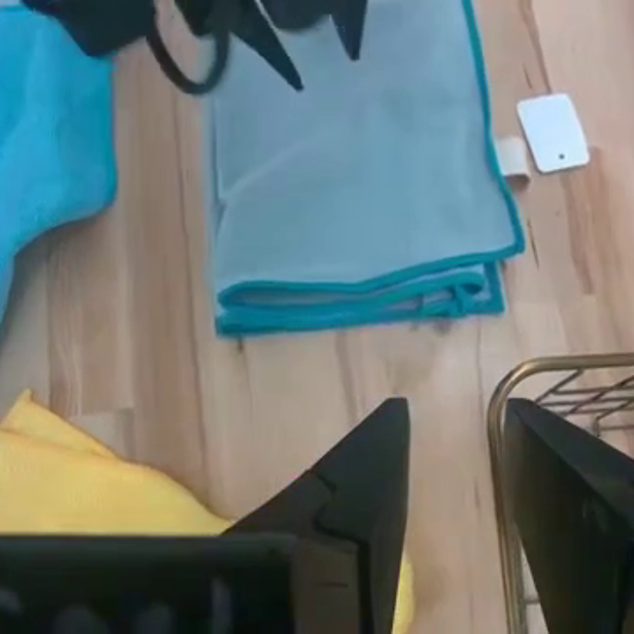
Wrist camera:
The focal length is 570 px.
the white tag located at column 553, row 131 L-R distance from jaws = 3 in right
